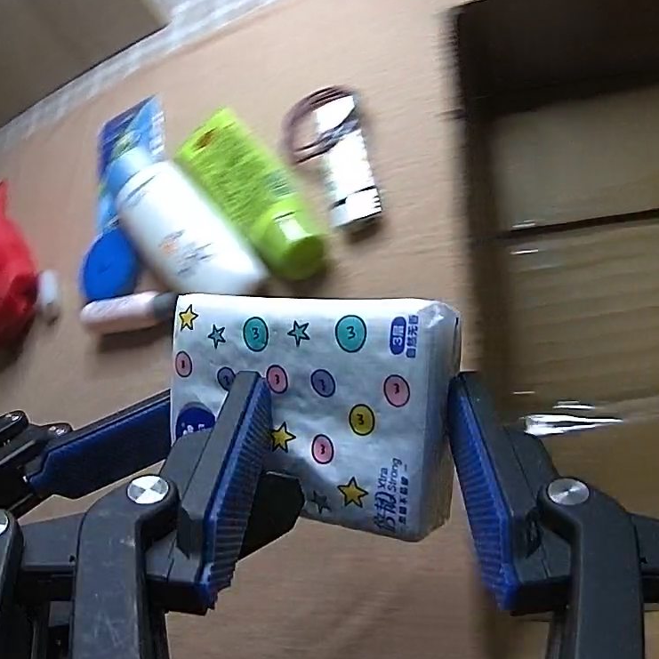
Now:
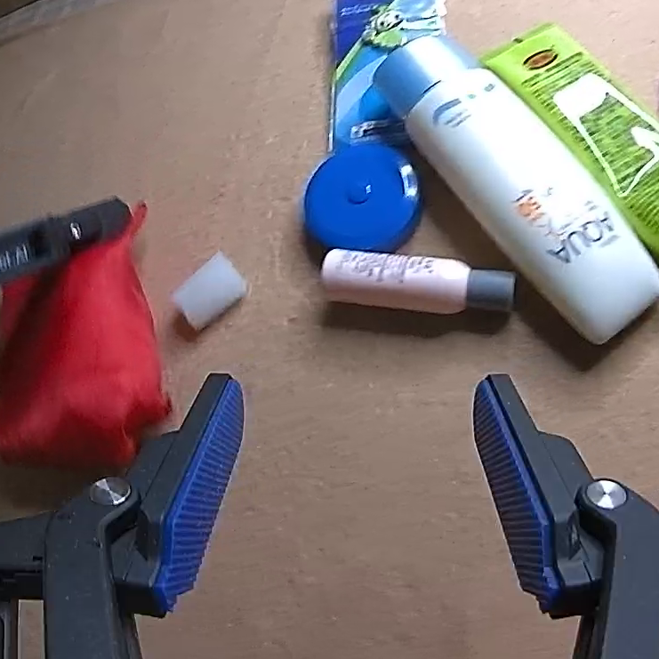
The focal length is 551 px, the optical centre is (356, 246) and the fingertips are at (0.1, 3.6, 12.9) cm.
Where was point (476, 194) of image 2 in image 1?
[142, 248]
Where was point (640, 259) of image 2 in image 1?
[241, 259]
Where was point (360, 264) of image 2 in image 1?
[97, 309]
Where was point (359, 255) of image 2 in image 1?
[100, 303]
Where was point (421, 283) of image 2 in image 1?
[128, 311]
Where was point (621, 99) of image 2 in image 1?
[243, 152]
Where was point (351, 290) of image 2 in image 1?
[96, 325]
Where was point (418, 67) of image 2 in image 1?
[118, 174]
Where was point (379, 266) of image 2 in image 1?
[105, 307]
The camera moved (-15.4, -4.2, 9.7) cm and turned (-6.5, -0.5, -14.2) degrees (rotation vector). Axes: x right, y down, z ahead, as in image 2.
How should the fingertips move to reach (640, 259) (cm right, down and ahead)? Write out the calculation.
Match in image 1: (241, 259)
Lens distortion: too large to triangulate
Depth ~ 17.6 cm
Right of the camera ~ 10.0 cm
Down from the camera ~ 0.5 cm
Offset = (right, down, depth) - fingertips = (10.0, 0.5, 17.6) - (0.1, 3.6, 12.9) = (9.9, -3.1, 4.7) cm
Between the fingers? no
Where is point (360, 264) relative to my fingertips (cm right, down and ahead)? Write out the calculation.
Match in image 1: (97, 309)
Lens distortion: too large to triangulate
Depth ~ 20.6 cm
Right of the camera = (x - centre x) * depth / focal length = (360 - 356) * 20.6 / 551 = 0.1 cm
Down from the camera = (y - centre y) * depth / focal length = (264 - 246) * 20.6 / 551 = 0.7 cm
Offset = (right, down, depth) - fingertips = (0.1, 0.7, 20.6) - (0.1, 3.6, 12.9) = (0.0, -2.9, 7.7) cm
Between the fingers? no
